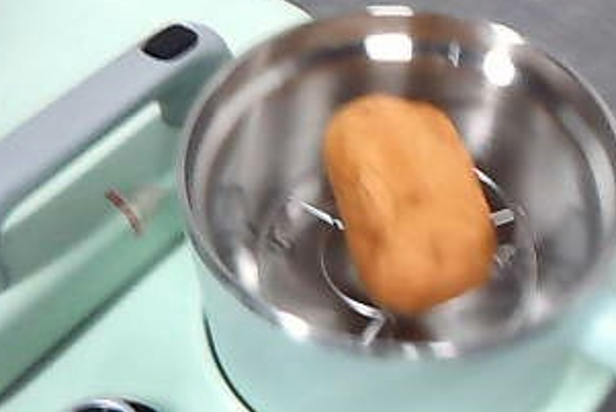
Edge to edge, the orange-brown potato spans two inches.
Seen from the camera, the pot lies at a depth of twelve inches.
